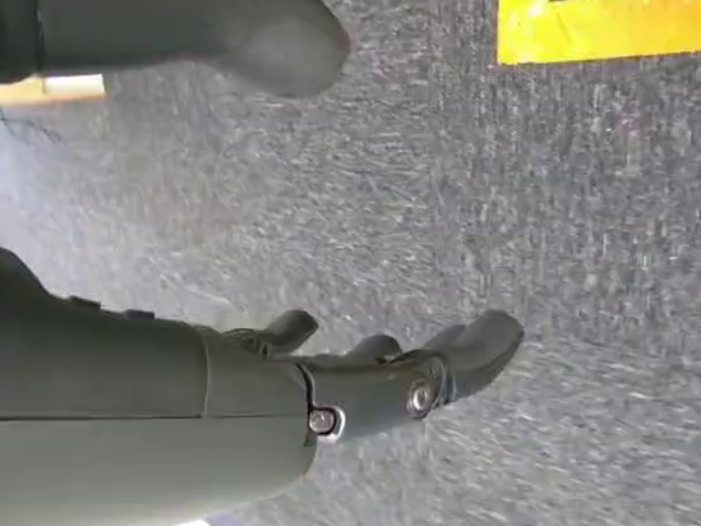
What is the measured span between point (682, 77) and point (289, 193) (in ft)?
1.98

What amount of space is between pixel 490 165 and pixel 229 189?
57.0 cm

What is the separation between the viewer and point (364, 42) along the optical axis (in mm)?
753

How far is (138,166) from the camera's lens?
1.30 metres

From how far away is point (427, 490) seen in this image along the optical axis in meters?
0.85

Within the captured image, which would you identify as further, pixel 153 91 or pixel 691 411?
pixel 153 91

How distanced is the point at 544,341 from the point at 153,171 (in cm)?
95.3

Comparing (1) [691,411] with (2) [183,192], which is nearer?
(1) [691,411]

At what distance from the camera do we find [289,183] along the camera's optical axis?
93.4 cm

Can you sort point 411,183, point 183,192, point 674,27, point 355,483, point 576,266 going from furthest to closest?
point 183,192 → point 355,483 → point 411,183 → point 576,266 → point 674,27

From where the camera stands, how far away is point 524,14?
589 millimetres

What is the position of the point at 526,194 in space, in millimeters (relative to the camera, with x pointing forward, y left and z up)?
(629, -202, 78)

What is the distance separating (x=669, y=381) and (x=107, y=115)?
1.31m

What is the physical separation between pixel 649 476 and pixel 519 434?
0.16 m

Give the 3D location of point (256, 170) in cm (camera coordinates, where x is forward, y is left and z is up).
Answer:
(99.1, 16.7, 16.4)

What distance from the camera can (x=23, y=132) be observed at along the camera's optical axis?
181.2 cm

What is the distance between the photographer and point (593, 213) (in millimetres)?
580

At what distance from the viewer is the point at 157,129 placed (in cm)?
120.2

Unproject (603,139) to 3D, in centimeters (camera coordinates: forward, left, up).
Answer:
(55.5, -25.7, 12.5)

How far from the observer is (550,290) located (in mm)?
631

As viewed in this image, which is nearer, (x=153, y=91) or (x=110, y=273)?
(x=153, y=91)

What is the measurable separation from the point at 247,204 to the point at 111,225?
0.64 metres

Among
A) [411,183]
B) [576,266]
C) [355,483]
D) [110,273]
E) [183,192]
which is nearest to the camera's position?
[576,266]
